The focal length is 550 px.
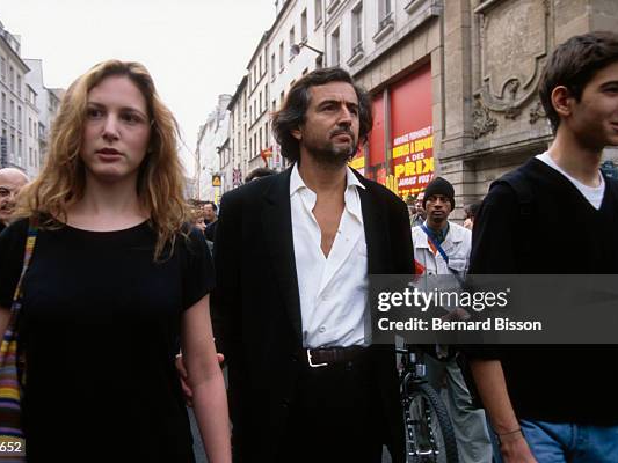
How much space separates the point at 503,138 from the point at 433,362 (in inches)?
302

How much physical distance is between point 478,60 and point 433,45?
2041mm

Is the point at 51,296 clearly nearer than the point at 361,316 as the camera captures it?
Yes

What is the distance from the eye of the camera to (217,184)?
29923mm

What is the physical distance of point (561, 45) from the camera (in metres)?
2.16

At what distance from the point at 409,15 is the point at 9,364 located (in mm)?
15786

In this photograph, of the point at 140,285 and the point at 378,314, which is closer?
the point at 140,285

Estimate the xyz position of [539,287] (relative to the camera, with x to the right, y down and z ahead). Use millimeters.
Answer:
(833, 203, 1989)

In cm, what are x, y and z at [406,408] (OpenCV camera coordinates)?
(75, 136, 424)

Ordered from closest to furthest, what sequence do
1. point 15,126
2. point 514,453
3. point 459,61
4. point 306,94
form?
point 514,453 → point 306,94 → point 459,61 → point 15,126

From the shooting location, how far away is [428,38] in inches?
565

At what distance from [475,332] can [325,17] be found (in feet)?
80.1

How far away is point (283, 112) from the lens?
305 cm

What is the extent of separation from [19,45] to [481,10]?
5047 cm

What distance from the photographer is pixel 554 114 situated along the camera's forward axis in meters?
2.16

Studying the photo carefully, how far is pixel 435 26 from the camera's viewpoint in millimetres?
13952

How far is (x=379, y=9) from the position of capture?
58.9 feet

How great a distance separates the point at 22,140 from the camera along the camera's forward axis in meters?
46.8

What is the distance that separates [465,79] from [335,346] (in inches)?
450

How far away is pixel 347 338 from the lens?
2.48 meters

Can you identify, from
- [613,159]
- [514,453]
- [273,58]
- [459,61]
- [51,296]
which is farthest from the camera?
[273,58]

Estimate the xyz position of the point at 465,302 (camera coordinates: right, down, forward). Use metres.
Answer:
(0.72, 0.33, 2.52)

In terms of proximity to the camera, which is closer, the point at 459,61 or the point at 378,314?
the point at 378,314
